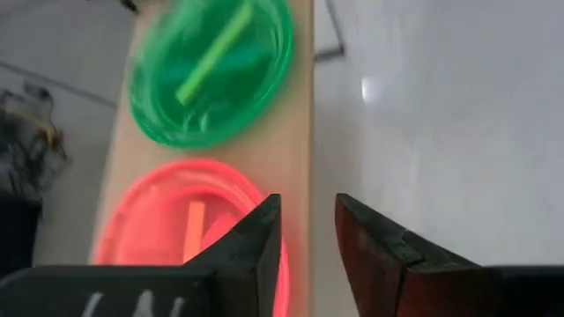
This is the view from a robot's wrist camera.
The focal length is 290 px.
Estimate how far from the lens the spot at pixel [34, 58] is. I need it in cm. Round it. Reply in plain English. The estimated depth of the spot at pixel [34, 58] from the camera is 227 cm.
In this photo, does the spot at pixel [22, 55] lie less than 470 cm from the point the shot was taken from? Yes.
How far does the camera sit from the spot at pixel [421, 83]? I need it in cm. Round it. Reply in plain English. The camera is separated from the spot at pixel [421, 83] by 31 cm.
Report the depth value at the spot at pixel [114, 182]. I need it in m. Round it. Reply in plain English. The camera is separated from the spot at pixel [114, 182] by 0.24 m.
